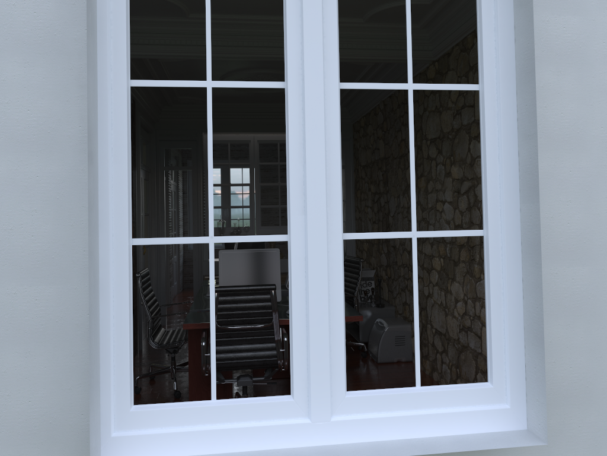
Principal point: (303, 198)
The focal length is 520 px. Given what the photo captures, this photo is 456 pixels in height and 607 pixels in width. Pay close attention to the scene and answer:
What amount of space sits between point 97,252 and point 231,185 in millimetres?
6022

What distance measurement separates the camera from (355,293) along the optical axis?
17.4ft

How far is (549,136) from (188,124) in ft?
19.3

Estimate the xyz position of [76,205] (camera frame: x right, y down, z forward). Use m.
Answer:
(-0.81, 0.03, 1.87)

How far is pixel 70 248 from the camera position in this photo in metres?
1.86

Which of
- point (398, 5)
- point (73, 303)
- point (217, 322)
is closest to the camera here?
point (73, 303)

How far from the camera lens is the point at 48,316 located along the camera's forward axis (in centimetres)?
185

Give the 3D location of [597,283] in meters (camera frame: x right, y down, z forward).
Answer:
(1.19, 0.34, 2.12)

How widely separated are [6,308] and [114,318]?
0.41 meters

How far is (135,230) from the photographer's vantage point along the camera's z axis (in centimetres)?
576

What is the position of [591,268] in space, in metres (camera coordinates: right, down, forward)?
(1.17, 0.28, 2.12)

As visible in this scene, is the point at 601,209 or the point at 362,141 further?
the point at 362,141

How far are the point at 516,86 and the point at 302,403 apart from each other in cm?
139

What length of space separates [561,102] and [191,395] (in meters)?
3.32

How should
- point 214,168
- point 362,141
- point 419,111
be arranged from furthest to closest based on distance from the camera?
point 214,168 → point 362,141 → point 419,111

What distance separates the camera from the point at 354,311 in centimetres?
403

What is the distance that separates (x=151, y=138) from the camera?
23.4 ft

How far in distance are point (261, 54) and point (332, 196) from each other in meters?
2.72

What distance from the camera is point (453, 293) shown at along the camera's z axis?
4198 millimetres

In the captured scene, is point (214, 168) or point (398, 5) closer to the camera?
point (398, 5)

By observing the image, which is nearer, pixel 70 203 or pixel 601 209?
pixel 70 203

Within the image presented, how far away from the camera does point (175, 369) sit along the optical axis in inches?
182

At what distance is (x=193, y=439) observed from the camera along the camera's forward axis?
5.80ft
